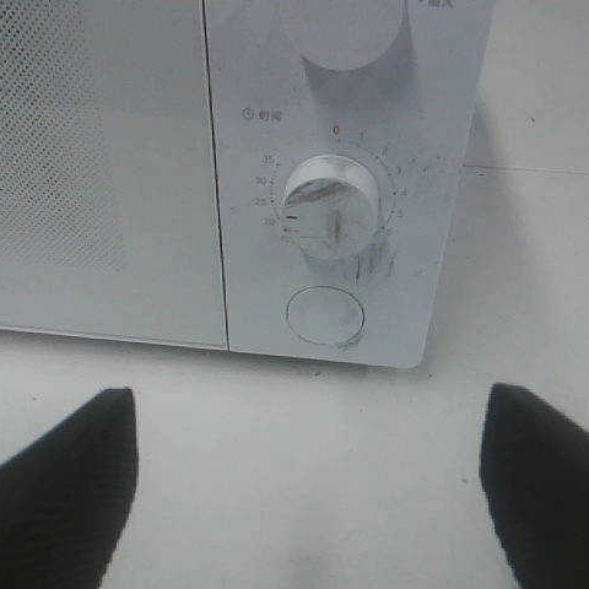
The real-world width of the round button at pixel [324, 313] is close to 35 mm.
Looking through the camera, the microwave at pixel [217, 174] is about 241 mm away.
The depth of the round button at pixel [324, 313] is 276 mm.
